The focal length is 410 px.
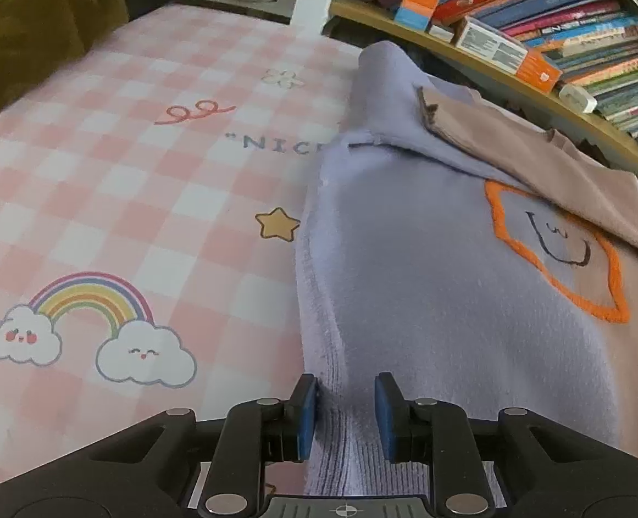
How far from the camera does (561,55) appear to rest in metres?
0.471

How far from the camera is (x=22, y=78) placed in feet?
0.808

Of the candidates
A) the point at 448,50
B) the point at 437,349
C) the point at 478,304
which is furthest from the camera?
the point at 448,50

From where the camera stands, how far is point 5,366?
139mm

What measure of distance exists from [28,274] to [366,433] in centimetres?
17.7

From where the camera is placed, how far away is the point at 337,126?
318 millimetres

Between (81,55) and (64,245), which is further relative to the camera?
(81,55)

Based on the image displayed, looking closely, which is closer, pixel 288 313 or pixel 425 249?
pixel 288 313

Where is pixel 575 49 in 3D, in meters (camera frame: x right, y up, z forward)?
(0.363, 0.314, 0.457)

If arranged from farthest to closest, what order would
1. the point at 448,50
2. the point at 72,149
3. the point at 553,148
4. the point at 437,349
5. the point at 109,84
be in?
the point at 448,50
the point at 553,148
the point at 109,84
the point at 72,149
the point at 437,349

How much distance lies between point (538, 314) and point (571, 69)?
1.578 ft

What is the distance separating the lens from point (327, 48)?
429 mm

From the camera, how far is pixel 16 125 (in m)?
0.235

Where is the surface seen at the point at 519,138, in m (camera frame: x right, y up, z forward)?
(0.202, 0.127, 0.372)

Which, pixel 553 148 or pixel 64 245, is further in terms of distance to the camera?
pixel 553 148

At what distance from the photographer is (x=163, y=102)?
286 millimetres

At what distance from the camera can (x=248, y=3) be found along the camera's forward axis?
49.3cm

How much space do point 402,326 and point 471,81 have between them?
0.607 metres

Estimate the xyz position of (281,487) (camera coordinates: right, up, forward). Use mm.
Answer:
(-15, -85, 137)

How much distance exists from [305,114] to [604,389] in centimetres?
28.8

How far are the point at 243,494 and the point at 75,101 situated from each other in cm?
31.8

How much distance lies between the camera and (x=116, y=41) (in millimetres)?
344

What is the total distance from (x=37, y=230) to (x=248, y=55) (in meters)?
0.273
